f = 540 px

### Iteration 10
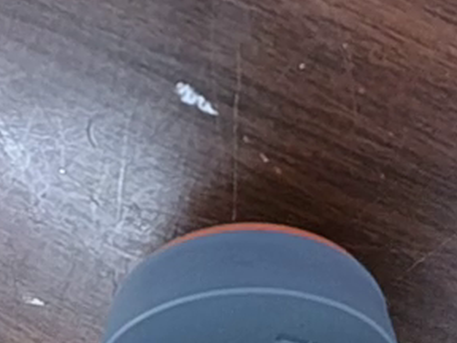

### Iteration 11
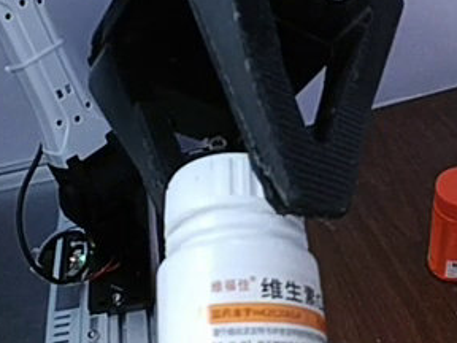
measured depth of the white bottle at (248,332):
0.086m
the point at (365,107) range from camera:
0.123m
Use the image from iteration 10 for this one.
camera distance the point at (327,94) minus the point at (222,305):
0.028m
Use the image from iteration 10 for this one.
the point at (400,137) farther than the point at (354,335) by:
0.026m
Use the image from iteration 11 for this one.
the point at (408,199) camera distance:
0.595m
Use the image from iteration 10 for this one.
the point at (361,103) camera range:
0.101m
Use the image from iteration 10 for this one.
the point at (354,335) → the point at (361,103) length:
0.045m
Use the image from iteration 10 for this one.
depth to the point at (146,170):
0.110m
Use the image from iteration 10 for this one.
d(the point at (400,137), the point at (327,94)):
0.017m
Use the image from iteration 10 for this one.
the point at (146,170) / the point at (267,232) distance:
0.036m
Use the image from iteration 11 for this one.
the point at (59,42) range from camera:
0.472m
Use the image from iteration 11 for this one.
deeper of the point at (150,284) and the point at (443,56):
the point at (443,56)
